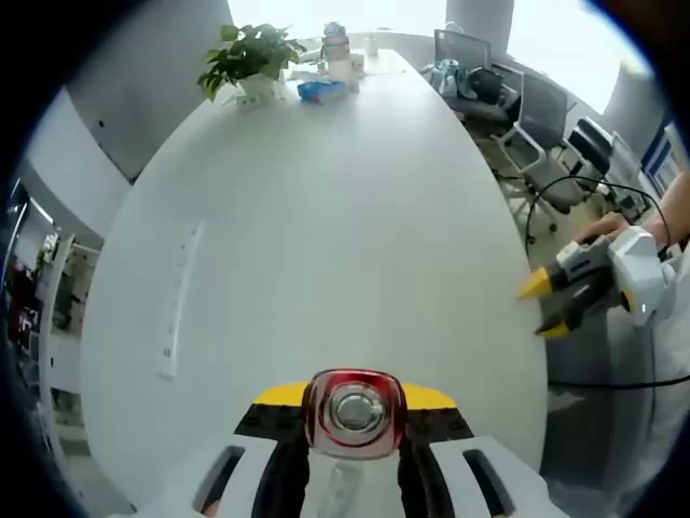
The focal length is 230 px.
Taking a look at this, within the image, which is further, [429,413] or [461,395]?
[461,395]

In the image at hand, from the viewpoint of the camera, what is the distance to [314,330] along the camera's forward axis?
0.275m

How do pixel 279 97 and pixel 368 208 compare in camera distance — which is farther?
pixel 279 97

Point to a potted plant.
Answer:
(250, 63)

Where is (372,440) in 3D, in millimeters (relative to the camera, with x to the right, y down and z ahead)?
(7, 65, 76)

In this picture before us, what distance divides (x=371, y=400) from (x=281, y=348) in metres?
0.211

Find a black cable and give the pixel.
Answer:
(605, 182)

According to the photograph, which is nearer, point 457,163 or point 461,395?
point 461,395

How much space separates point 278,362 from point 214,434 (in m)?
0.162

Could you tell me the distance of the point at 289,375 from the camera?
0.839ft

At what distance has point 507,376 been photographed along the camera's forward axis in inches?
9.12

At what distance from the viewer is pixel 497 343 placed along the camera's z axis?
0.819 ft

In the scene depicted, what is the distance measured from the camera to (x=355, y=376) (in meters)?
0.094

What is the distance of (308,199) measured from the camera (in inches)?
13.99

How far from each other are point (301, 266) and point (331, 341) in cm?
11.3

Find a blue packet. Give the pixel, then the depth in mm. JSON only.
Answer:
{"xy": [320, 91], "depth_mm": 464}

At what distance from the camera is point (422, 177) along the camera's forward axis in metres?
0.359

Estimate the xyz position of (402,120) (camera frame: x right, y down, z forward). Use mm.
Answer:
(112, -384, 438)

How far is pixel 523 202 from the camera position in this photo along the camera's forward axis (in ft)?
4.025

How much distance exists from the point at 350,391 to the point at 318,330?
7.53 inches

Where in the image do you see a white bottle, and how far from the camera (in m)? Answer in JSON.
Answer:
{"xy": [355, 408], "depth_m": 0.084}
